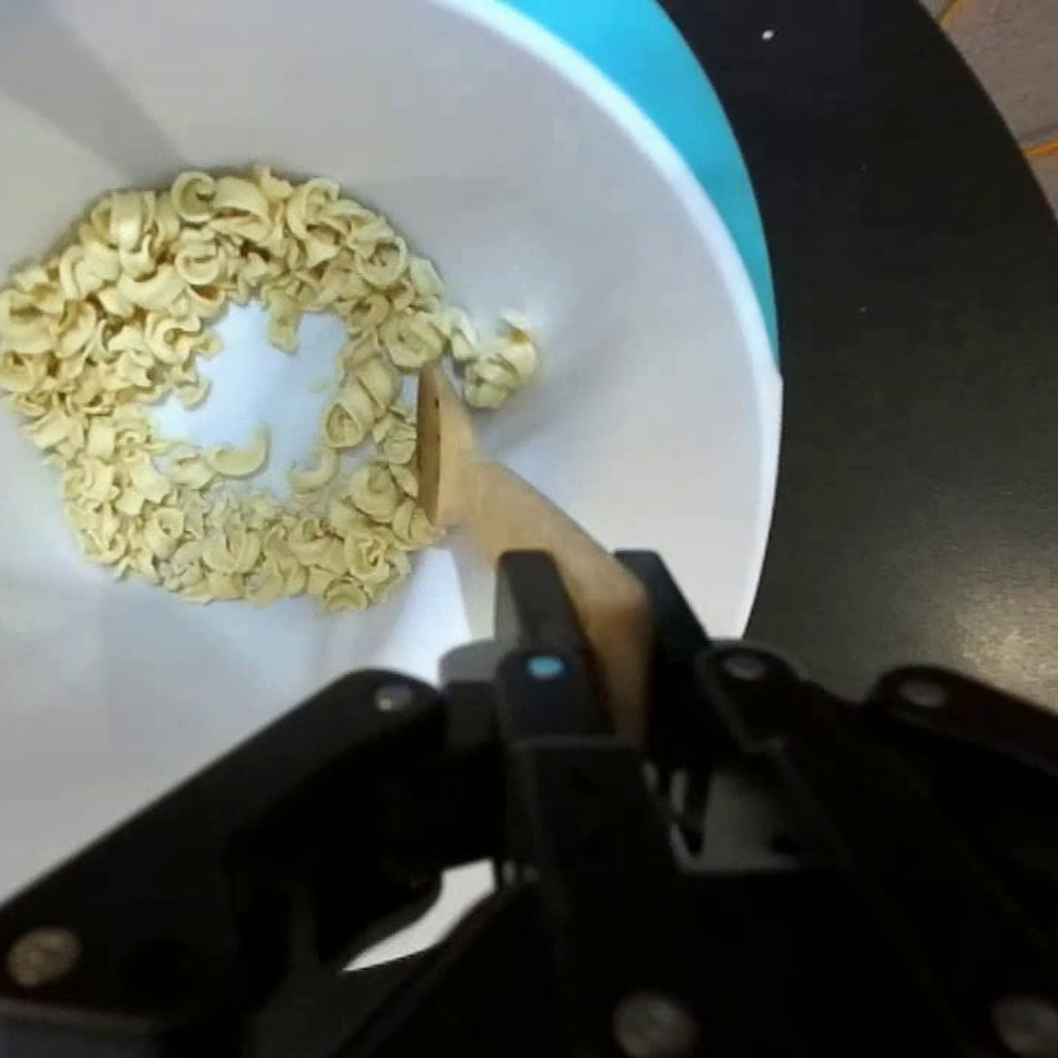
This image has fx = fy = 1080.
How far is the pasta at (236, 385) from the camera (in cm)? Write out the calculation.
True size ~ 17.5 cm
Endpoints: (110, 569), (361, 203)
Apparent size = sqrt((361 - 110)**2 + (569 - 203)**2) = 444 px
Depth = focal length * true size / apparent size = 1080 * 17.5 / 444 = 42.6 cm
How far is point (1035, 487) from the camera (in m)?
0.451
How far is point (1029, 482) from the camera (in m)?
0.450
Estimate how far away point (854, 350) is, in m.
0.429
